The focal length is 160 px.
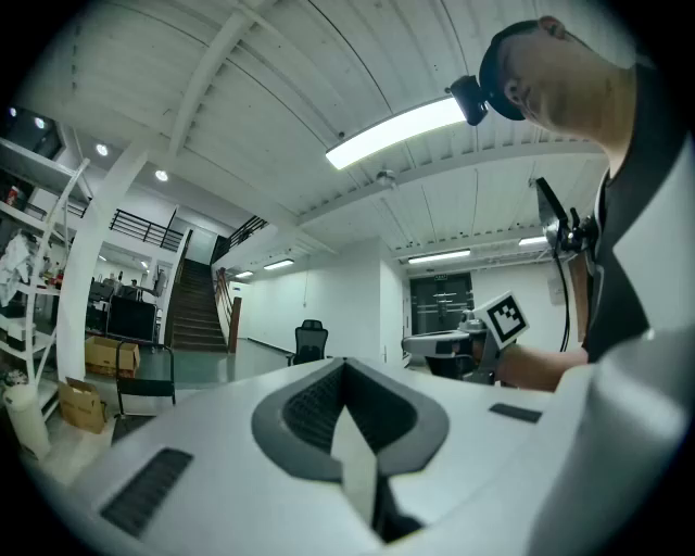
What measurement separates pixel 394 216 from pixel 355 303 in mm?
1700

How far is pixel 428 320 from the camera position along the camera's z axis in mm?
4572

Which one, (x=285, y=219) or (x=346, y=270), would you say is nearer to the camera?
(x=285, y=219)

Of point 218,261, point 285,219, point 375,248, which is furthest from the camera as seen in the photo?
point 218,261

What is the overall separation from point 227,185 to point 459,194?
3.127 m

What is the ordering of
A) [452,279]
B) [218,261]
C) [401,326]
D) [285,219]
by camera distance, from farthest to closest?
[218,261] → [452,279] → [401,326] → [285,219]

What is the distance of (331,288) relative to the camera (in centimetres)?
349.7

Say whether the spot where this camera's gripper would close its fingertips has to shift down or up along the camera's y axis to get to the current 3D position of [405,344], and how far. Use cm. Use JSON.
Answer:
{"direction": "down", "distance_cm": 5.2}

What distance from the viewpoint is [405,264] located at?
4371mm

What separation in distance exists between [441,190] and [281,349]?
473.1 centimetres

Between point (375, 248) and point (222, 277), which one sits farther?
point (222, 277)

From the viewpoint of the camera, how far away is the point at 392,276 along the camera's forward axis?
3546 millimetres

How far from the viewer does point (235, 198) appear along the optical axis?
1838 millimetres

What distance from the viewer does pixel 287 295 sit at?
14.133 ft

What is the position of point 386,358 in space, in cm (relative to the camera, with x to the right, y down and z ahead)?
(73.8, 149.2, 277.7)

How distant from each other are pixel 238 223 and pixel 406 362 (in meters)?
8.817

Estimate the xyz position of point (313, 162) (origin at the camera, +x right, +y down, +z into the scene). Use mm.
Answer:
(-367, -1309, 1615)

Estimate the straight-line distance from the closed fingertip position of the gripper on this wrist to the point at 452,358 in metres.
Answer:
0.200

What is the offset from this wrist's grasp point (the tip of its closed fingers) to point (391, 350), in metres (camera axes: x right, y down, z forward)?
(0.905, 1.399, 2.941)

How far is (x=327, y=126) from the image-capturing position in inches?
47.14

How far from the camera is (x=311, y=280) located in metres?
3.918

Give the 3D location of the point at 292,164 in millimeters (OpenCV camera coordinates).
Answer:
(-616, -1318, 1634)

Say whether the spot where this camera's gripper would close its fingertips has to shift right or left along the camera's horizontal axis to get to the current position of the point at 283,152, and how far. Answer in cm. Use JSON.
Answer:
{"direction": "left", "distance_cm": 68.2}

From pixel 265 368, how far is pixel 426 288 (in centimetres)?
476.1

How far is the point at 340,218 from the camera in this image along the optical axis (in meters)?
2.678

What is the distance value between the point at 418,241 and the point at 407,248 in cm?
40.9

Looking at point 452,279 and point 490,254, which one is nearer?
point 490,254
